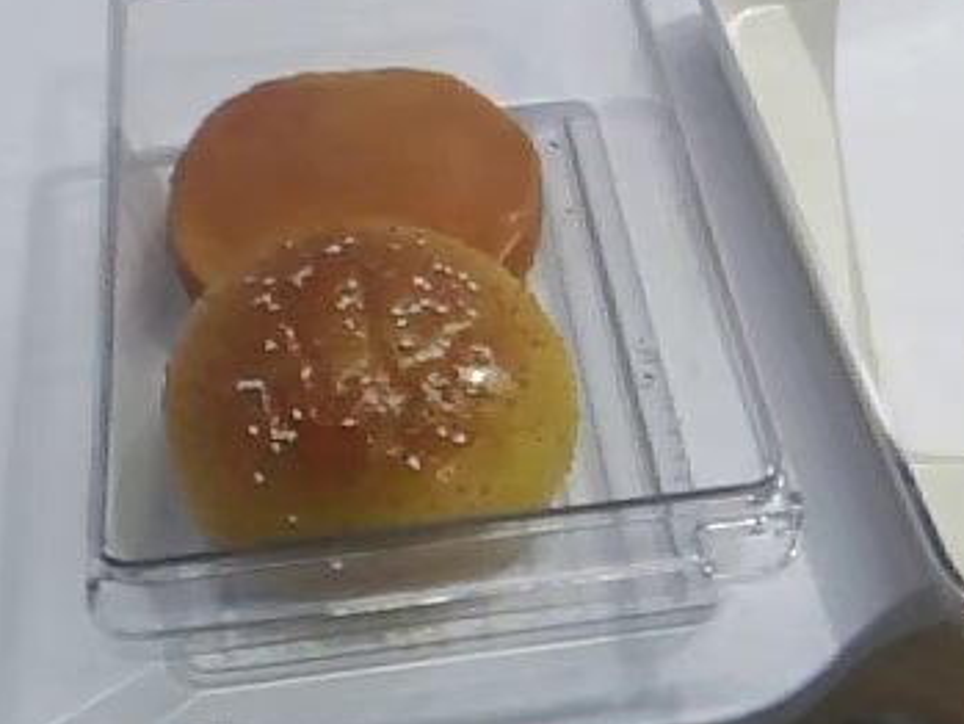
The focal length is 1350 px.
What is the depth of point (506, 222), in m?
0.34
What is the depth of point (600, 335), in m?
0.35
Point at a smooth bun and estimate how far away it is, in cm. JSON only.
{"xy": [354, 169], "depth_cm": 34.6}
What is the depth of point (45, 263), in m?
0.36
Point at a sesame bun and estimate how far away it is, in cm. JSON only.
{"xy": [365, 379], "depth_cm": 27.3}
